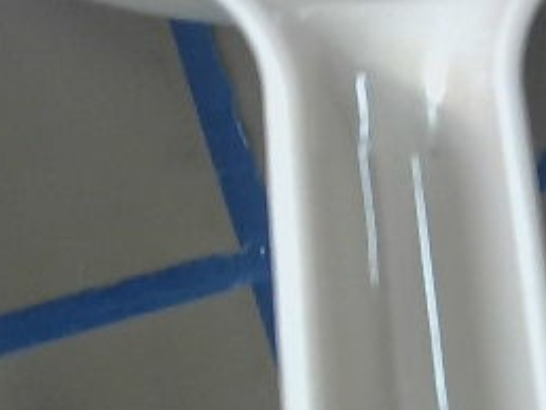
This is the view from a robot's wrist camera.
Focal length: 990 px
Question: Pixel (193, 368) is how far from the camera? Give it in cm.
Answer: 22.8 centimeters.

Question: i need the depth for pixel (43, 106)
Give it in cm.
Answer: 21.1 centimeters.

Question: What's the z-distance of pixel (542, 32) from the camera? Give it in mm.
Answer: 207 millimeters.

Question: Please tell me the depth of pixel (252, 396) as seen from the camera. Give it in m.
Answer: 0.230 meters.

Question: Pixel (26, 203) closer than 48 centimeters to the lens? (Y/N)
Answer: Y.

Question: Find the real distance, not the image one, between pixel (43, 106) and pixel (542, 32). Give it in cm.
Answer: 10.5 centimeters.

